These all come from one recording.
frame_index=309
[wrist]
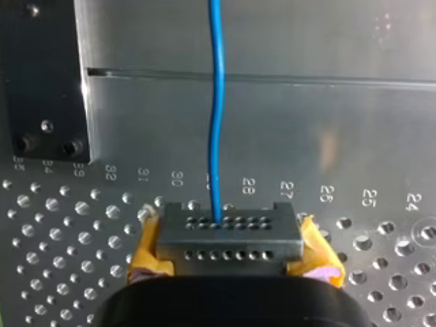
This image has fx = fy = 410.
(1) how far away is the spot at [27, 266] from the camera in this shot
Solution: Close to 10.7 in.
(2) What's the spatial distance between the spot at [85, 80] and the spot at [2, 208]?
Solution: Just about 4.2 in.
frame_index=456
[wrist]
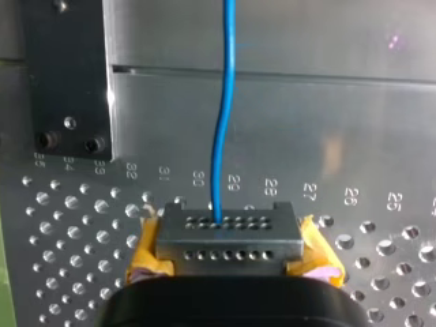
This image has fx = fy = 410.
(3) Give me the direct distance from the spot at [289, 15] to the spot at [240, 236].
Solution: 4.8 in or so.
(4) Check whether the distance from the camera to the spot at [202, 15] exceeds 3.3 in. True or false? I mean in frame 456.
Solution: True
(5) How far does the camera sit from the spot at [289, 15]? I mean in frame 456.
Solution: Approximately 7.5 in.
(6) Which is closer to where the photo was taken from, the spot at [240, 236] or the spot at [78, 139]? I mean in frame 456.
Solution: The closer one is the spot at [240, 236].
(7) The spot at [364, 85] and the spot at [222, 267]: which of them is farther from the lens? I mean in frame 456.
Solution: The spot at [364, 85] sits farther back.
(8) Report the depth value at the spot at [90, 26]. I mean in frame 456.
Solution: The depth is 8.4 in.
